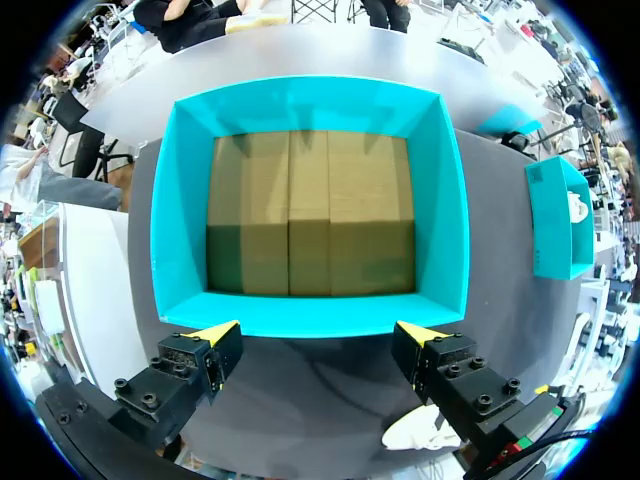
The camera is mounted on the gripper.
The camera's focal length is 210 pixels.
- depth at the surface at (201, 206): 31.0 cm
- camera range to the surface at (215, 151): 32.8 cm
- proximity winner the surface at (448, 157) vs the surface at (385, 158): the surface at (448, 157)
